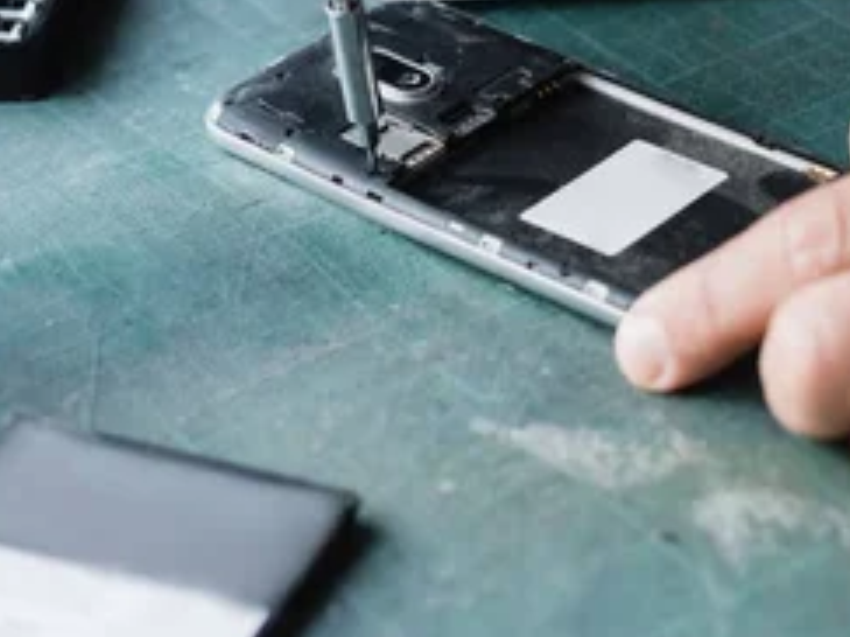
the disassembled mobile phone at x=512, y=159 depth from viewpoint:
72.1 centimetres
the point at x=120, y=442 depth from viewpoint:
65.4 centimetres
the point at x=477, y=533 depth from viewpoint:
63.7 centimetres
